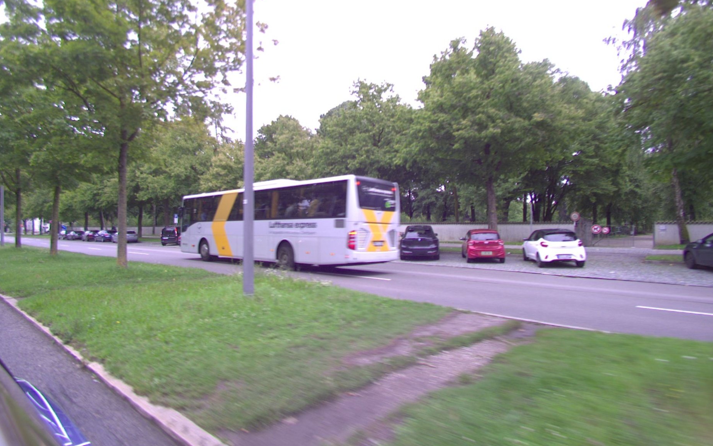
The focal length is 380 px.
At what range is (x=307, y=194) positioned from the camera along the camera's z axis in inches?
630

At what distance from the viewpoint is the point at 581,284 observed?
1071 centimetres

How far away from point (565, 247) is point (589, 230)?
54.6 ft

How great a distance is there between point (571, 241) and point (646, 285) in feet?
14.6

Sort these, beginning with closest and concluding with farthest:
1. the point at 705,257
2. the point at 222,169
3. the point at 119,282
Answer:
1. the point at 119,282
2. the point at 705,257
3. the point at 222,169

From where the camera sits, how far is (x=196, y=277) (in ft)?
34.2

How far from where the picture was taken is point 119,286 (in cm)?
804

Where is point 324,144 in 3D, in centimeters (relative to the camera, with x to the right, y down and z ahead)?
(-210, -501, 2515)

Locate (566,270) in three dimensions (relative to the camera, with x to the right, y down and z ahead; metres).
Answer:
(7.97, 1.77, 14.57)

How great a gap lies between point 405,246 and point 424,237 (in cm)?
112

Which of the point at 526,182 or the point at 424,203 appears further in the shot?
the point at 526,182

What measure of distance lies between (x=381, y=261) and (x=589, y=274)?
7.91 m

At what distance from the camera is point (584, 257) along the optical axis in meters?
14.8

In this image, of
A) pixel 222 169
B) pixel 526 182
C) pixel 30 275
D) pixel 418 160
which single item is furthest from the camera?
pixel 222 169

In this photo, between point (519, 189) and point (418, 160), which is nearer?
point (418, 160)

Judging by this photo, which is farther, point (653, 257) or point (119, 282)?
point (653, 257)

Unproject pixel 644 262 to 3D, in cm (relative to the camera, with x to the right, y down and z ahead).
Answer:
(1203, 162, 1610)

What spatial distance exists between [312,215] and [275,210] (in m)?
2.21

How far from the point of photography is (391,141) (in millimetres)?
23365

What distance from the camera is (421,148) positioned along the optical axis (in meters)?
19.4

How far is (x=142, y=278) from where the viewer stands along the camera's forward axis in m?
9.70

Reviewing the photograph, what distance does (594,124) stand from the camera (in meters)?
18.8

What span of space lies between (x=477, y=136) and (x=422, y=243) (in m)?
7.65
